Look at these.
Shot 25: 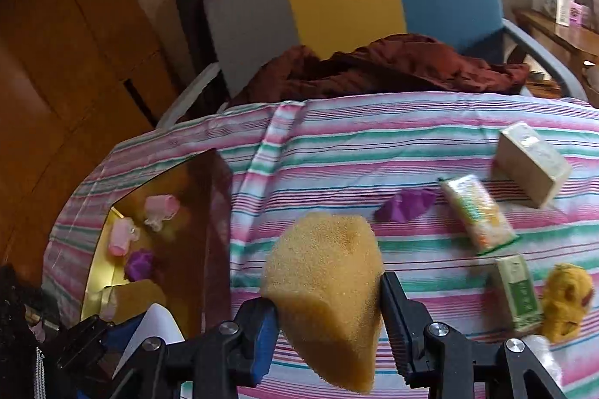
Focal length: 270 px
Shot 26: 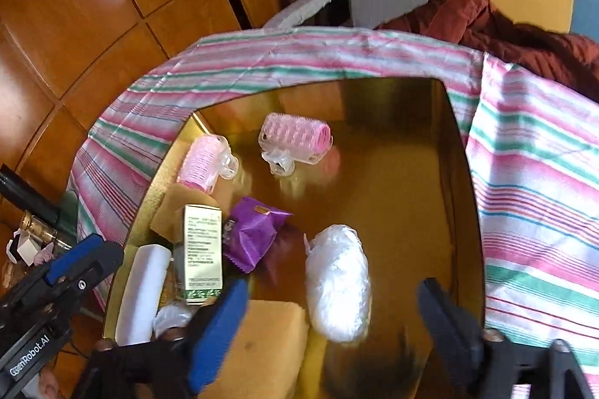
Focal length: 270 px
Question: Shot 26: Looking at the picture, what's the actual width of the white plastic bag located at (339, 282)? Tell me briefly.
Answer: 0.038 m, roughly.

